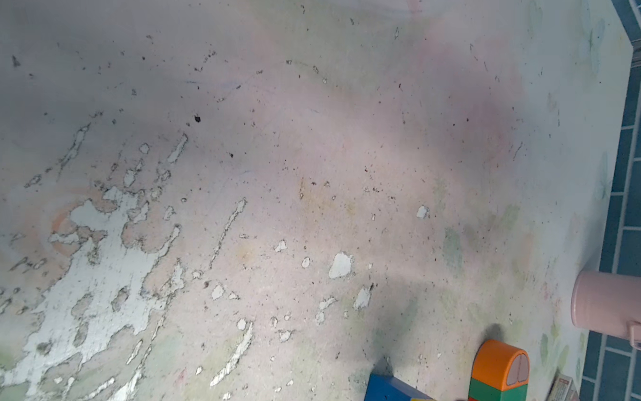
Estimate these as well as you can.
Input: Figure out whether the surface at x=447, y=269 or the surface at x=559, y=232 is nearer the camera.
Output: the surface at x=447, y=269
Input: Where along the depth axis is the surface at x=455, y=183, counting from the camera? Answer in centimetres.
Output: about 32.4cm
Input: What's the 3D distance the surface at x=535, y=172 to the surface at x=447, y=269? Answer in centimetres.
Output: about 20.9cm
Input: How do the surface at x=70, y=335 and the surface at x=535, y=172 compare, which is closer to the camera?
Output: the surface at x=70, y=335
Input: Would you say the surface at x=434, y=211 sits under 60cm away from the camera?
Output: yes
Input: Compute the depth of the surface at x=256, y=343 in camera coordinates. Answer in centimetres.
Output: about 19.3cm
